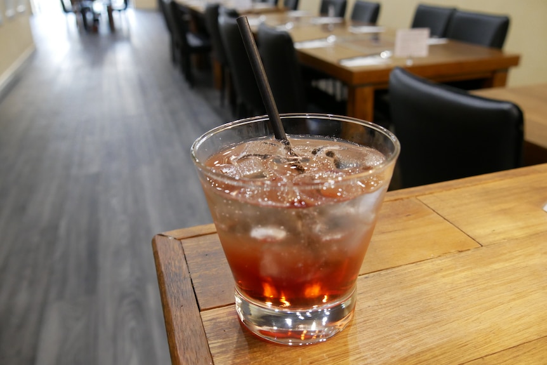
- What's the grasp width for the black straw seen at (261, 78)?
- 5 mm
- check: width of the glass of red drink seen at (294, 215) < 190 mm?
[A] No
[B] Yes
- [B] Yes
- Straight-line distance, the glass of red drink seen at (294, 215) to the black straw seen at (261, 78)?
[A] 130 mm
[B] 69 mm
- [B] 69 mm
